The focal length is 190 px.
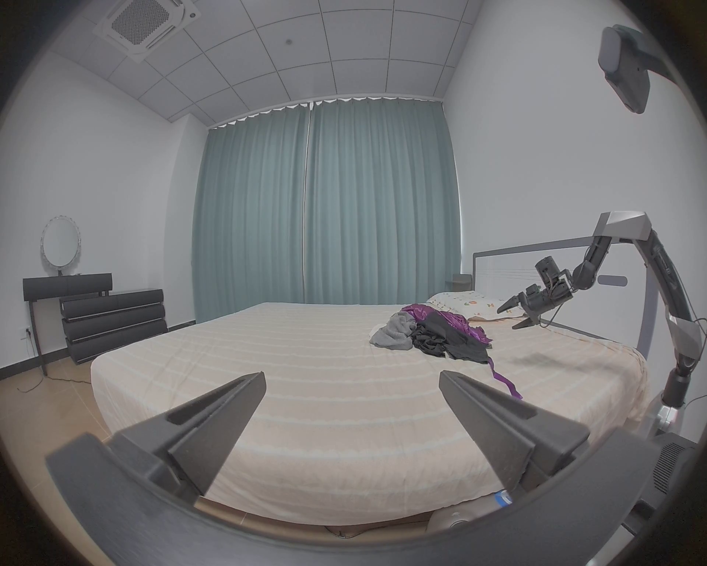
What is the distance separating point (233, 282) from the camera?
2085mm

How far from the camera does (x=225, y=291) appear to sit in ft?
6.898

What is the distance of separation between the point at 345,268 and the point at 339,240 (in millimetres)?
301

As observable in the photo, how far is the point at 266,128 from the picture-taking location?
6.327 feet

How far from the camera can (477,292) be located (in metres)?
1.500

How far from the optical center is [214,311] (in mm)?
2136

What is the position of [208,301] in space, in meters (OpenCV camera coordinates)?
(-1.882, 0.244, 2.133)

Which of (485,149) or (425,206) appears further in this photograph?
(425,206)

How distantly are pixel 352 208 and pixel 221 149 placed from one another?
2.119 metres

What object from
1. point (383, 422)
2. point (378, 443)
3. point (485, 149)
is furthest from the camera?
point (485, 149)

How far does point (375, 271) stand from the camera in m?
1.975

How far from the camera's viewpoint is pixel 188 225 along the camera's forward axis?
6.550ft

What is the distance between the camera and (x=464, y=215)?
1.756m

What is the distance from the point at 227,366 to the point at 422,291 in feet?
6.127

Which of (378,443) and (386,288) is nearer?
(378,443)

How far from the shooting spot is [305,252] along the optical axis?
78.77 inches

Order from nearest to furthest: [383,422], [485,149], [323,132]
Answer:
[383,422], [485,149], [323,132]

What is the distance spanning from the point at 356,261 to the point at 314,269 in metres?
0.457

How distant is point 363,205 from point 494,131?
139.7 cm

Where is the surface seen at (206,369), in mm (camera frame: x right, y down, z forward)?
(-453, 268, 468)

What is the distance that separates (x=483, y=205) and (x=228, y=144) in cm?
317.1

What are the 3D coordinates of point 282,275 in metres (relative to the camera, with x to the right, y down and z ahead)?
(-0.778, -0.083, 2.034)

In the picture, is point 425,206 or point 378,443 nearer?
point 378,443
